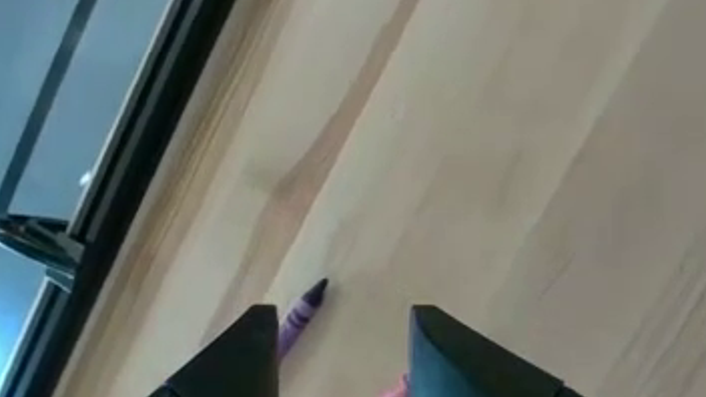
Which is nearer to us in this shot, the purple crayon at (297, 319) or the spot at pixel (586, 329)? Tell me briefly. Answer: Should be the spot at pixel (586, 329).
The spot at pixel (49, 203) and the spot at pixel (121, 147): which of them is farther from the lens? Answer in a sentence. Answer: My answer is the spot at pixel (49, 203).
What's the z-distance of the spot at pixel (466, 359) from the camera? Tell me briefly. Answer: Depth: 8.3 cm.
